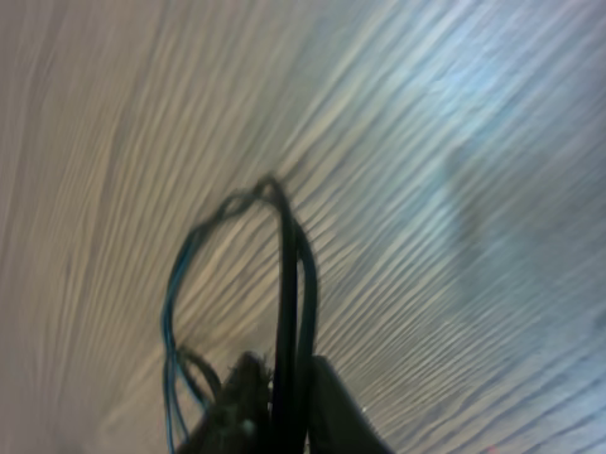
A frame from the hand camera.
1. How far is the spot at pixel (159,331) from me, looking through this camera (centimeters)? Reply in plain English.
The range from the camera to the spot at pixel (159,331) is 34.0 centimeters.
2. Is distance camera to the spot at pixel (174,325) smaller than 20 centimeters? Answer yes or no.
No
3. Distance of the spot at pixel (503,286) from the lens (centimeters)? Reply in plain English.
From where the picture was taken, the spot at pixel (503,286) is about 19.8 centimeters away.
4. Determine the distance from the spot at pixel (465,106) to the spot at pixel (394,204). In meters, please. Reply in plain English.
In the real scene, the spot at pixel (465,106) and the spot at pixel (394,204) are separated by 0.057 meters, point to point.
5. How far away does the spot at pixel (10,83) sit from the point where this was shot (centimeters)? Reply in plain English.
Seen from the camera, the spot at pixel (10,83) lies at a depth of 34.8 centimeters.
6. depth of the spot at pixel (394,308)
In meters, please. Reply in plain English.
The estimated depth of the spot at pixel (394,308) from the camera is 0.229 meters.
